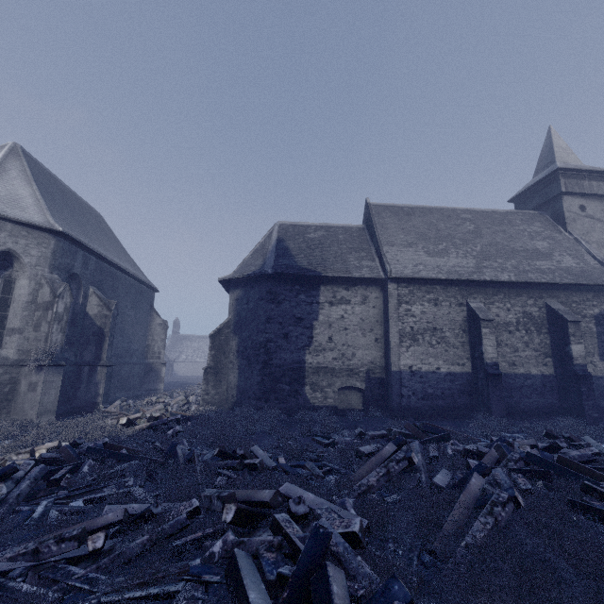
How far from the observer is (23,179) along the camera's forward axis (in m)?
13.0

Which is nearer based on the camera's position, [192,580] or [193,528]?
[192,580]

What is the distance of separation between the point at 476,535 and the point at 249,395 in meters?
12.8

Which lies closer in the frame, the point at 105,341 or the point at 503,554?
the point at 503,554

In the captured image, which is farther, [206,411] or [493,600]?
[206,411]

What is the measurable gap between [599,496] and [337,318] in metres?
11.3

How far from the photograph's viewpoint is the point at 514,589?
3070mm

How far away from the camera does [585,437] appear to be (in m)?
9.12

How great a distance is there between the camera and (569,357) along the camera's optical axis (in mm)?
14469

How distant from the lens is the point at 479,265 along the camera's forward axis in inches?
651

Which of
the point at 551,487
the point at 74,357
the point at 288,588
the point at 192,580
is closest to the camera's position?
the point at 288,588

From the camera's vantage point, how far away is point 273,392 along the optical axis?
48.2ft

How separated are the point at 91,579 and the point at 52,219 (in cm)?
1414

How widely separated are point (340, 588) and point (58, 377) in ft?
41.5

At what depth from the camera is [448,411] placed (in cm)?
1445

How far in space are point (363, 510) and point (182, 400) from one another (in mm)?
13280

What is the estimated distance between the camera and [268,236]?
62.8 feet

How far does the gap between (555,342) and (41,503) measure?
20.0 metres

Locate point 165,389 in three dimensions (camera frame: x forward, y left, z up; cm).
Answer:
(2897, 1308, -837)

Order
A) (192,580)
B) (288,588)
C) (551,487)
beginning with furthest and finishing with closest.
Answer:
1. (551,487)
2. (192,580)
3. (288,588)

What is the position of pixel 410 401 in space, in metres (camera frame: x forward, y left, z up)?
(14.42, -5.16, -4.75)

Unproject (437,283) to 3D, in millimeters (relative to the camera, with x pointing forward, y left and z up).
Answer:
(15727, -7052, 958)

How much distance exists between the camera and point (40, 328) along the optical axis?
37.2 ft
